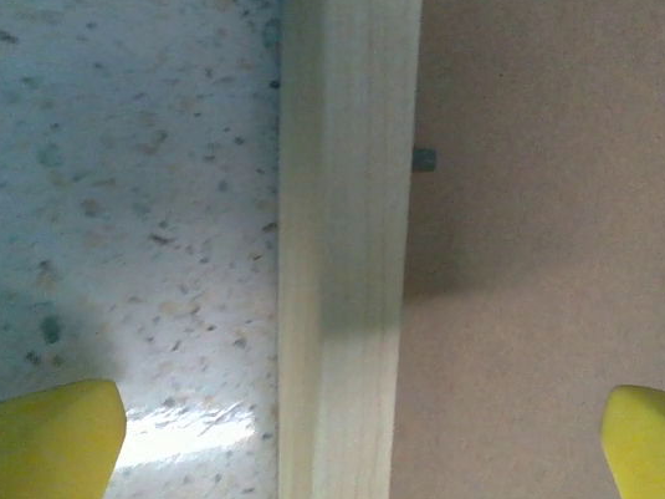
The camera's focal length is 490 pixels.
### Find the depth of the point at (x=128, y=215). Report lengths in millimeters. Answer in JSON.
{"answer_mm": 97}

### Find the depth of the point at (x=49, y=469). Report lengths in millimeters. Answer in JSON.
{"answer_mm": 77}

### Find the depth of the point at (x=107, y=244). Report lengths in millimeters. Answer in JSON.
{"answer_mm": 97}

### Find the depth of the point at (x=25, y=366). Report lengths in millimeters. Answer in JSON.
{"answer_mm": 97}

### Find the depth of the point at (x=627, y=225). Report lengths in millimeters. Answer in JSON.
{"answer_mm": 145}

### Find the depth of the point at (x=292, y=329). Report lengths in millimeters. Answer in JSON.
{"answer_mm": 105}

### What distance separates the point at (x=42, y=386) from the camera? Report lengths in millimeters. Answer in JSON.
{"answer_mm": 99}

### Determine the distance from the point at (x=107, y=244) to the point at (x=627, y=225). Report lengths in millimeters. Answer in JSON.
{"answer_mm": 144}

